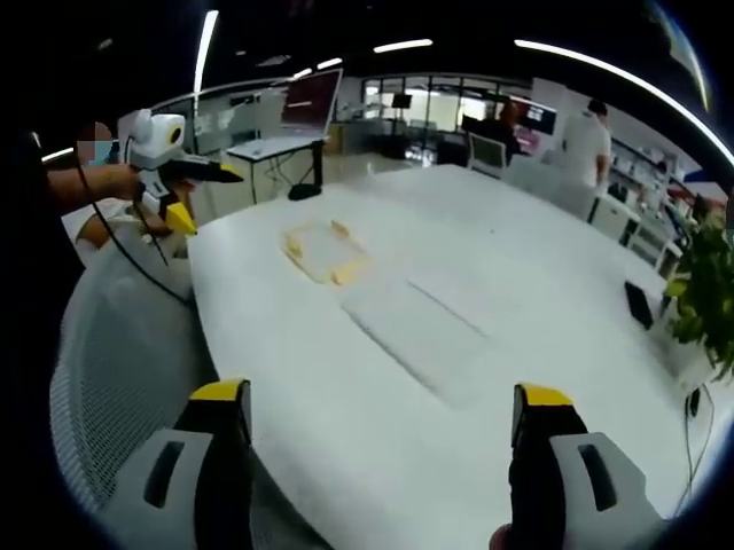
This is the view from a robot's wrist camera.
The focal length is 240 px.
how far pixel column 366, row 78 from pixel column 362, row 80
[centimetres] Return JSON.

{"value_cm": 9.9}

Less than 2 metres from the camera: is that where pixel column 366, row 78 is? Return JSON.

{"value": false}

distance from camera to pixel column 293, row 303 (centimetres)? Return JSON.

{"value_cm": 31.9}

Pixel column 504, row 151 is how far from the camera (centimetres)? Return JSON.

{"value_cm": 178.9}

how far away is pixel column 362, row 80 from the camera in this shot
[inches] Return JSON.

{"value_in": 164.4}

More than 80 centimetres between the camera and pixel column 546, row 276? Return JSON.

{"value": false}

